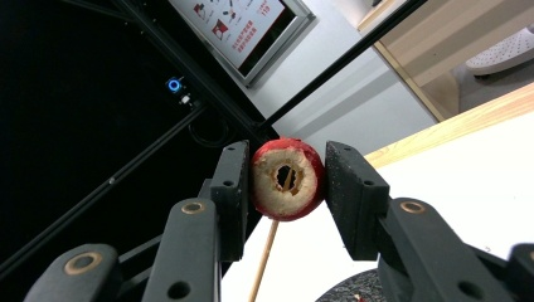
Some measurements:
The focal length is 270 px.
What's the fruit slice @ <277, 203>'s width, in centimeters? 2.6 centimeters
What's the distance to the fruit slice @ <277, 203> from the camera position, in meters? 0.102 meters
